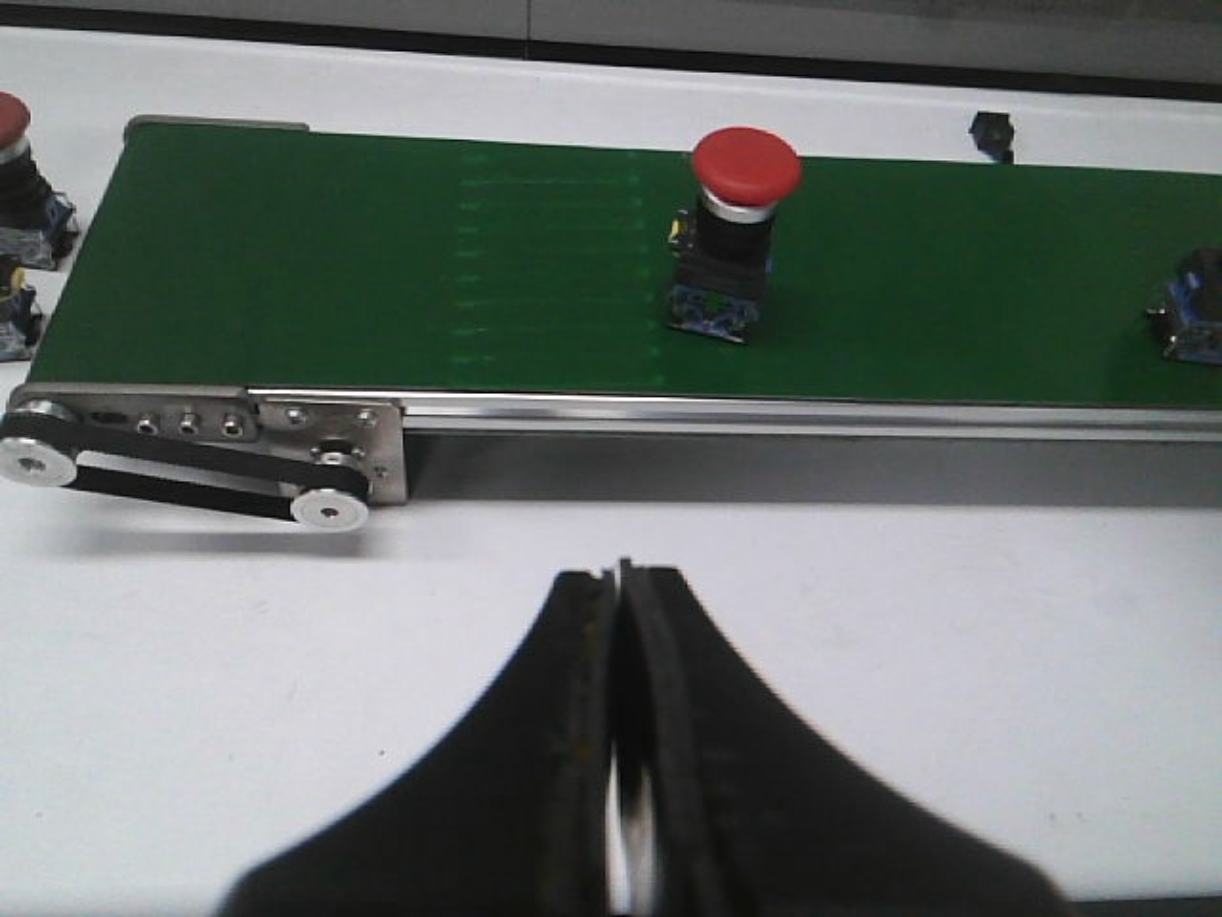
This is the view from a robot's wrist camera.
The distance from the camera to the red button @ (749, 167) is thirteen inches.
The green conveyor belt @ (252, 256) is at a depth of fifteen inches.
In the real scene, the green conveyor belt @ (252, 256) and the red button @ (749, 167) are separated by eight inches, point to point.
